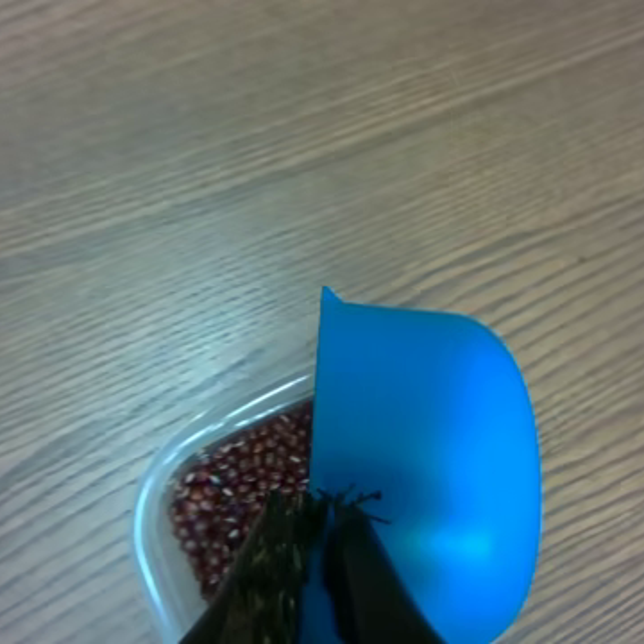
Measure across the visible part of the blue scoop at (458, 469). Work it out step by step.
Actual span ≈ 4.0 cm
Edge pixels: (311, 462), (540, 473)
Apparent span = √((540 - 311)² + (473 - 462)²) = 229 px
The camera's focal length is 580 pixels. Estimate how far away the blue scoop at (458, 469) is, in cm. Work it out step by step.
Distance = focal length × actual span / apparent span = 580 × 4.0 / 229 = 10.1 cm
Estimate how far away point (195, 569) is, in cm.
24.5
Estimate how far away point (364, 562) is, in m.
0.070
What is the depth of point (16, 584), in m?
0.272
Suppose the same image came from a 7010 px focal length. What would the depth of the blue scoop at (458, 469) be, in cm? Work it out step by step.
Distance = focal length × actual span / apparent span = 7010 × 4.0 / 229 = 122.4 cm
